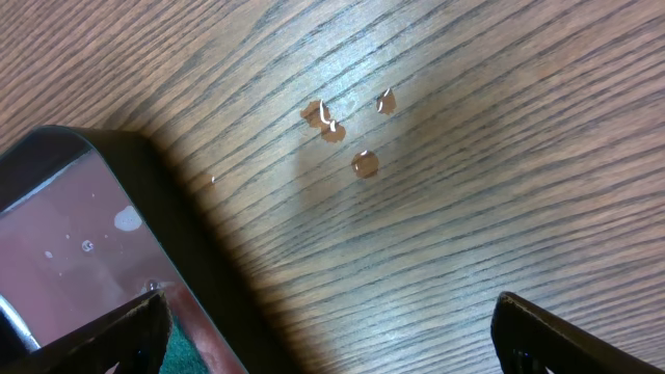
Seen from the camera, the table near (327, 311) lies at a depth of 8in.
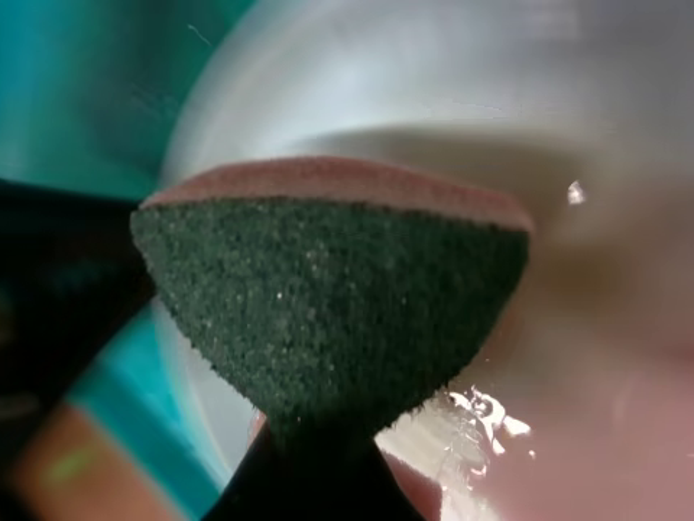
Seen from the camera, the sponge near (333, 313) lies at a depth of 3in.
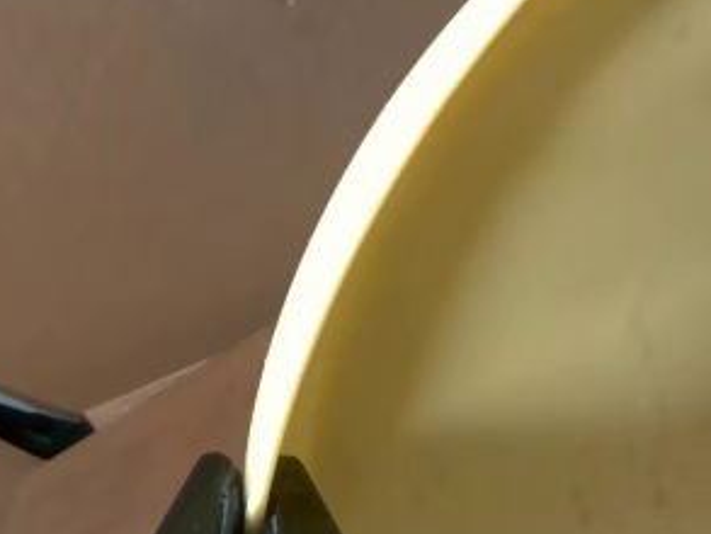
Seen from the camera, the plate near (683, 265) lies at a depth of 5in.
